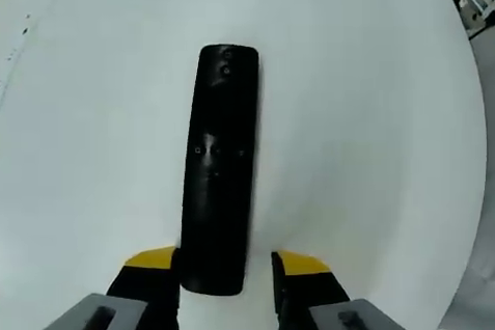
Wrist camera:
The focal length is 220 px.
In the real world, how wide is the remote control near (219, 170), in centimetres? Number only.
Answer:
3.4
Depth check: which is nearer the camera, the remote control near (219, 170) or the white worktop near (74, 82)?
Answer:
remote control
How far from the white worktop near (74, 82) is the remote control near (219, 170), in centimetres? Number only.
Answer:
14.1
